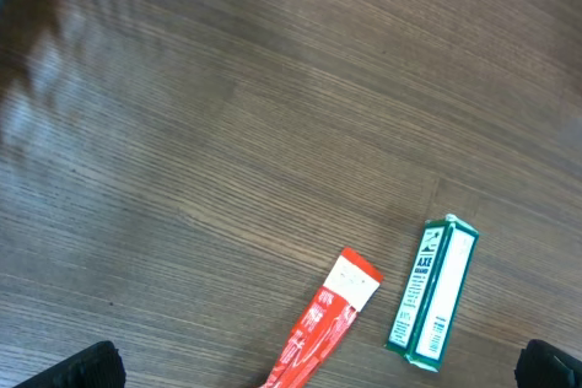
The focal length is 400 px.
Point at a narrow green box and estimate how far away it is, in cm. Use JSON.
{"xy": [418, 338], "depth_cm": 25.2}
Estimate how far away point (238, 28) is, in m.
0.276
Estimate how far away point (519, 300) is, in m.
0.312
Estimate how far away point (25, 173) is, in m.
0.231
